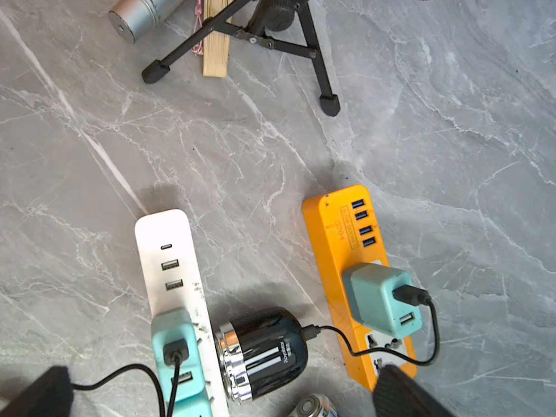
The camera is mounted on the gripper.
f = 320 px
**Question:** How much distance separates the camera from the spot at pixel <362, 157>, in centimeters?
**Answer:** 32.4 cm

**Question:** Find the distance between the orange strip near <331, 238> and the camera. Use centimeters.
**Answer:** 27.2 cm

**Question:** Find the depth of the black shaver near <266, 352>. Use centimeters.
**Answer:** 24.3 cm

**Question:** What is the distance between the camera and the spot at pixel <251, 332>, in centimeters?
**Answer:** 24.3 cm

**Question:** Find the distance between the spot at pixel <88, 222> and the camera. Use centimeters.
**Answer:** 22.8 cm

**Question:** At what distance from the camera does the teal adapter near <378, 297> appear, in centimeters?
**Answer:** 23.6 cm

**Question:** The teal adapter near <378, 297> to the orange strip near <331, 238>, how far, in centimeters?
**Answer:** 5.6 cm

